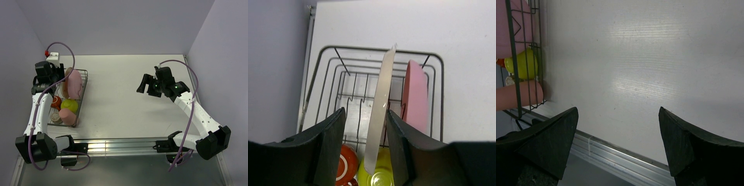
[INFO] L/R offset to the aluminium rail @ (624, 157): 8 millimeters right
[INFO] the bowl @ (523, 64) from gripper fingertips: 440 millimeters
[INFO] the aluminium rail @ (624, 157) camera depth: 422 millimeters
